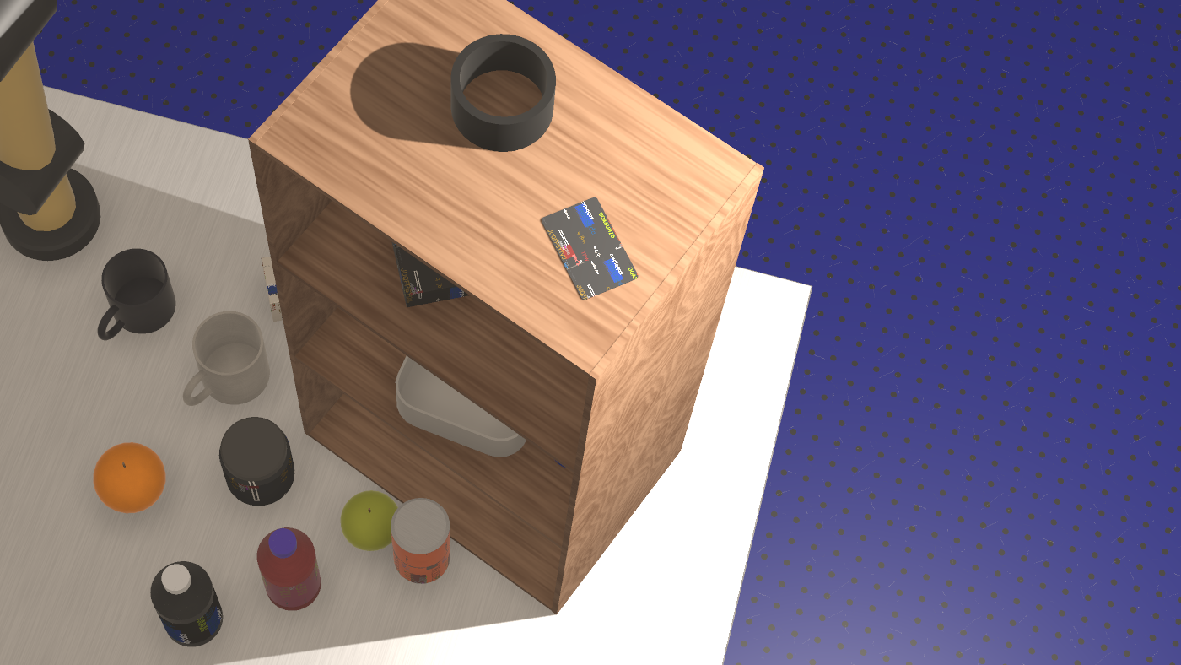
[request] Work out how far point (20, 249) is from the camera's viewpoint.
[reply] It's roughly 2.44 m from the lens.
[request] How much distance lies between the bottle seen at (186, 603) and the mug seen at (229, 359), point to point?
[reply] Approximately 0.36 m.
[request] What is the depth value of the mug seen at (229, 359)?
[reply] Depth: 2.41 m.
[request] What depth would a depth sensor at the camera report for the bottle seen at (186, 603)?
[reply] Around 2.16 m.
